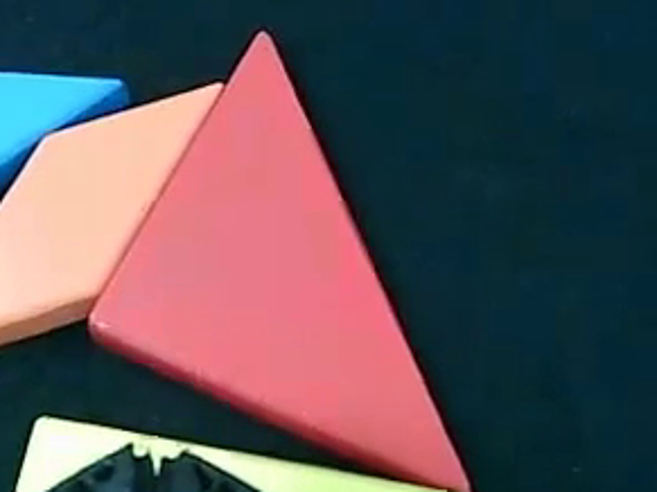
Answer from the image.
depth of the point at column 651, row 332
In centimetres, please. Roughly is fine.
18

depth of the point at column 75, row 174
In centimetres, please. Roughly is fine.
18

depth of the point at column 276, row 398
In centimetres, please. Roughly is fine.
17

